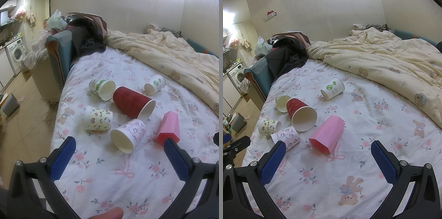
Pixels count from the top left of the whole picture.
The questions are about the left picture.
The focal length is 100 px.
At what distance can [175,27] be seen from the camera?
1007mm

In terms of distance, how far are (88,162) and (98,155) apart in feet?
0.095

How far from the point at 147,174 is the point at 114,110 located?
21.9cm

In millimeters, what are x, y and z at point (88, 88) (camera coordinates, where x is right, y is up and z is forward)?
(-83, 80, 393)

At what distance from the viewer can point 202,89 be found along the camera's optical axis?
344mm

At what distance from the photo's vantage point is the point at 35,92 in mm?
1138

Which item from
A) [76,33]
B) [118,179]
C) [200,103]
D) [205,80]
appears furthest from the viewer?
[76,33]

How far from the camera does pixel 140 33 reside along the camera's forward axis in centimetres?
119.0

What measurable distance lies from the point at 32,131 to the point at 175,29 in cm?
236.1

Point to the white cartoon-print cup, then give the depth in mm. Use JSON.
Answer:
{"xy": [129, 135], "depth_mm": 212}

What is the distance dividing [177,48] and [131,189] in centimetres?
115.3

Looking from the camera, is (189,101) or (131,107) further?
(189,101)

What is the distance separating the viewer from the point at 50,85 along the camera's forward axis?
73.5 centimetres

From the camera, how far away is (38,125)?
838 millimetres

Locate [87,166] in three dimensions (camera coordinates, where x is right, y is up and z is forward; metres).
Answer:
(-0.055, -0.136, 0.219)

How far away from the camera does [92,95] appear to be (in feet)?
1.222

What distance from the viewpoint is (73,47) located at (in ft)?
1.616

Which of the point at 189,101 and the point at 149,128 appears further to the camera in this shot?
the point at 189,101
